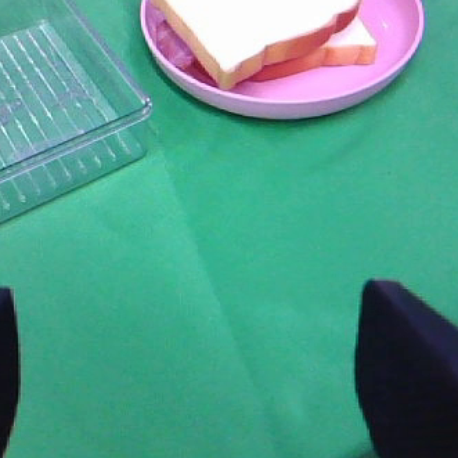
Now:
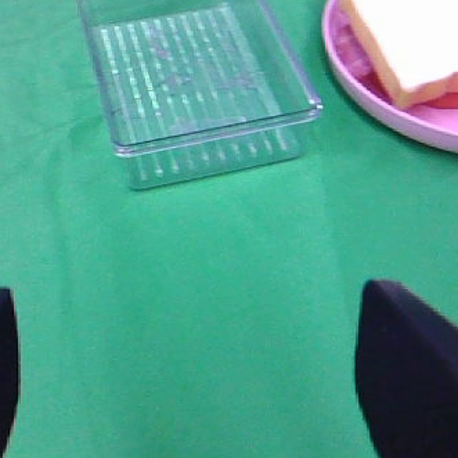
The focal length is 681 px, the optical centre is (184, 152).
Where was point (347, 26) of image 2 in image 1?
[164, 21]
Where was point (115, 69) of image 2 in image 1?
out of view
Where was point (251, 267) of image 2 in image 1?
[116, 276]
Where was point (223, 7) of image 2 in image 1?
[42, 24]
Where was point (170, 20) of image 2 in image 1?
out of view
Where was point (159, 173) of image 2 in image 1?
[6, 206]
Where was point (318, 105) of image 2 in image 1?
[149, 103]
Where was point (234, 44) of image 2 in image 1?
[59, 60]
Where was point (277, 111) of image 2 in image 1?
[113, 116]
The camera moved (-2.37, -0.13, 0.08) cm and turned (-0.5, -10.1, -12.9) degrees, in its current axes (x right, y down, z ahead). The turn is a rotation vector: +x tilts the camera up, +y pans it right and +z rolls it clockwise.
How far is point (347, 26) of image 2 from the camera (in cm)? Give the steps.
In image 1: (164, 21)
Lens distortion: small
Corrected for the turn = (164, 21) rotated by (0.5, 10.1, 12.9) degrees = (315, 25)
Shift in x = 315 - 347 = -32 px
Pixels from centre = 315 - 184 = 131 px
Depth = (focal length * move right - pixels from centre * move ahead) / shift = (681 * (-2.37) - 131 * 0.08) / (-32) = (-1613.97 - 10.48) / (-32) = -1624.45 / (-32) = 50.8 cm
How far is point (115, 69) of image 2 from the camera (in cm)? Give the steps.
In image 1: out of view, so can't triangulate
Estimated depth ≈ 52.0 cm
